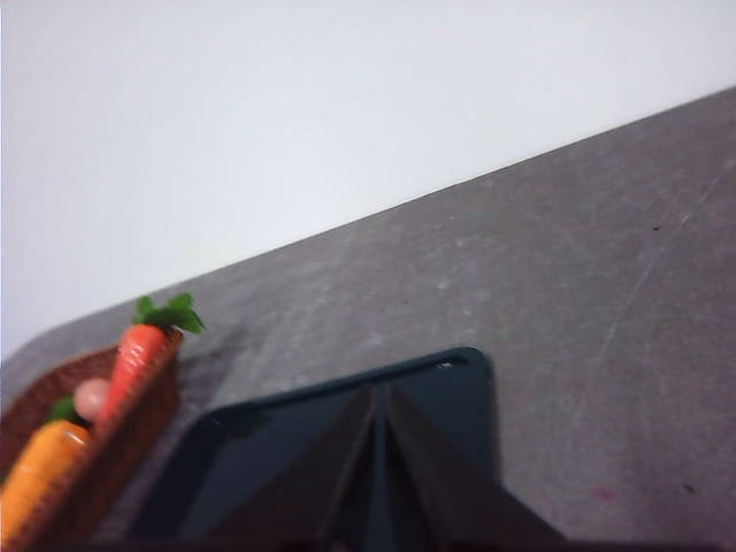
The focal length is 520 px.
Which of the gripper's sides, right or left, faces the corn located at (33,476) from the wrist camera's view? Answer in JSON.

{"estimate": "left"}

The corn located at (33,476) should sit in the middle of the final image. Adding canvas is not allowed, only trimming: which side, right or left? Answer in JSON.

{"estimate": "right"}

